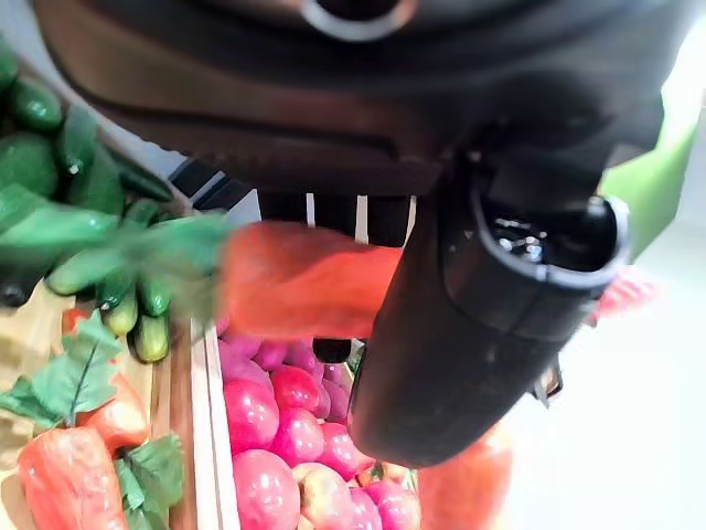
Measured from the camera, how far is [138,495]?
219mm

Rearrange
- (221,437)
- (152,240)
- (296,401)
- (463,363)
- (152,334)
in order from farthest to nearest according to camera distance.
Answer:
(296,401), (152,334), (221,437), (152,240), (463,363)

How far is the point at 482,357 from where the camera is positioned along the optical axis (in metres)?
0.061

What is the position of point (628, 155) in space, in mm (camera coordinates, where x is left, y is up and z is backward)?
(-40, 19, -51)

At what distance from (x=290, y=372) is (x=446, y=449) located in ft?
1.365

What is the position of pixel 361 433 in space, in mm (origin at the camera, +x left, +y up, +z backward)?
(2, -43, -93)

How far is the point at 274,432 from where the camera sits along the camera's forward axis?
354 millimetres

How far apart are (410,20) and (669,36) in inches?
1.16

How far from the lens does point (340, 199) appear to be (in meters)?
0.108

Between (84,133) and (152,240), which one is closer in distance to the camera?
(152,240)

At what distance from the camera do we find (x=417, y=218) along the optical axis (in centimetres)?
6.2

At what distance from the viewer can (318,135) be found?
52mm

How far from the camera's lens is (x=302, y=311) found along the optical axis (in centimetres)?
9.4

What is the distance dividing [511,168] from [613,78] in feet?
0.051

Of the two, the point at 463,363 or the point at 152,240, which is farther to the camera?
the point at 152,240

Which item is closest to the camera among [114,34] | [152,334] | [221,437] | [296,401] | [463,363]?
[114,34]

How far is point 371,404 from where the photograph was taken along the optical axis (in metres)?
0.083

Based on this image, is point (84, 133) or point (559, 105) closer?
point (559, 105)

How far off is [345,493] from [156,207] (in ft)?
1.525

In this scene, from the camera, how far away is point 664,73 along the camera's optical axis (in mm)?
42

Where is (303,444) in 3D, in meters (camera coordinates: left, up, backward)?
(0.072, -0.184, -0.371)

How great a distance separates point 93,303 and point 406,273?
1.252 feet

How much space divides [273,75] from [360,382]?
0.070m
